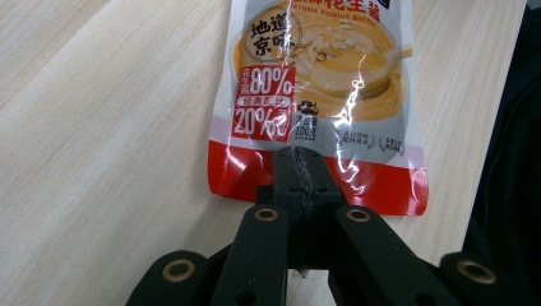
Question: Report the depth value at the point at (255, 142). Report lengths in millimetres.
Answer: Roughly 105 millimetres.

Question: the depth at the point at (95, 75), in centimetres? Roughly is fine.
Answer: Roughly 11 centimetres.

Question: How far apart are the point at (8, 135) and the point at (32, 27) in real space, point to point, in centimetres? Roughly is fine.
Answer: Roughly 5 centimetres.

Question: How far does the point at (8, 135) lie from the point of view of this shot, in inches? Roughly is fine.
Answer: Roughly 4 inches.

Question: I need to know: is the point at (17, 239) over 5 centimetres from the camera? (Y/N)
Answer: Y.

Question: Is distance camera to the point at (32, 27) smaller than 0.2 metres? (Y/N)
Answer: Y.

